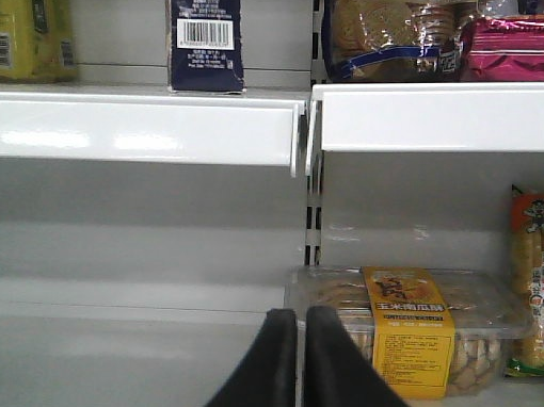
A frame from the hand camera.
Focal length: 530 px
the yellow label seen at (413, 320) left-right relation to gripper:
Right.
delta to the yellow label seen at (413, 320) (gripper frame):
Right by 0.108 m, then down by 0.193 m, then forward by 0.315 m.
